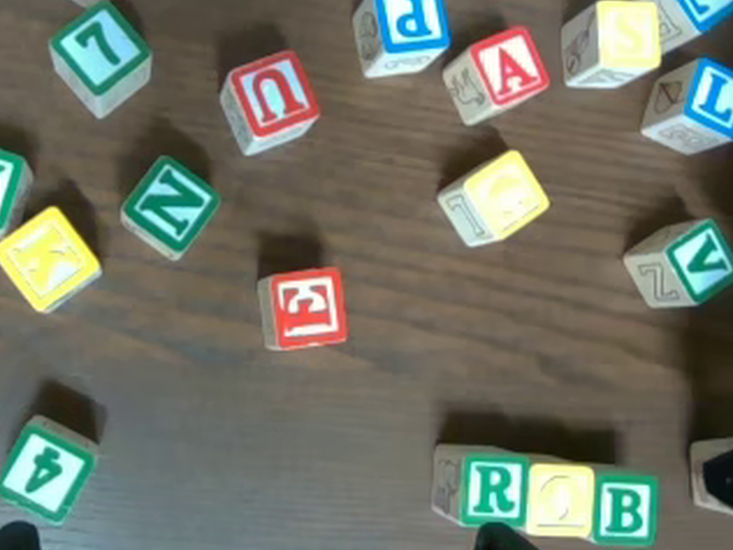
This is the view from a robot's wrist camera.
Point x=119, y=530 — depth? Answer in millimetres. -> Estimated at 303mm.
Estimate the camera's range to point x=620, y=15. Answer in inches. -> It's roughly 14.2in from the lens.
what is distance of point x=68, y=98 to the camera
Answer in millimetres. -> About 311mm.
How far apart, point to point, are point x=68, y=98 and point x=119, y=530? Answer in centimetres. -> That's roughly 18.6cm.
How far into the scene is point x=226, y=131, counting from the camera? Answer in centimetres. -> It's roughly 33.1cm from the lens.
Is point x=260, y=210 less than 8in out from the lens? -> no
